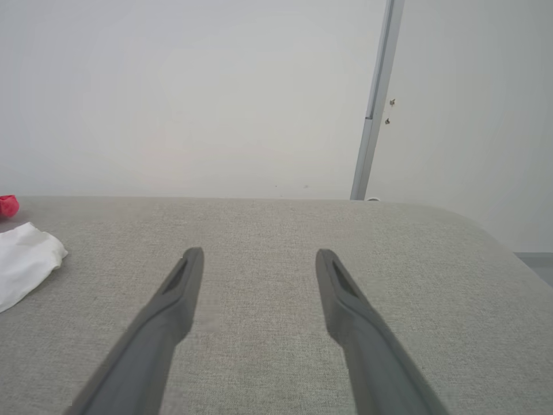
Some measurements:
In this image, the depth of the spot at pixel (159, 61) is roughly 47.6 centimeters.
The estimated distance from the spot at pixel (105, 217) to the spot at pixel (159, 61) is 29.2 centimeters.
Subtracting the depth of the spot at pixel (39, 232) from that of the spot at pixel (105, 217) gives 9.9 centimeters.
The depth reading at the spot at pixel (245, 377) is 19.2 centimeters.
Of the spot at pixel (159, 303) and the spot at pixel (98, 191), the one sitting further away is the spot at pixel (98, 191).
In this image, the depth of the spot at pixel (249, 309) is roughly 23.8 centimeters.
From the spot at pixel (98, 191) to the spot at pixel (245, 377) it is 53.6 centimeters.
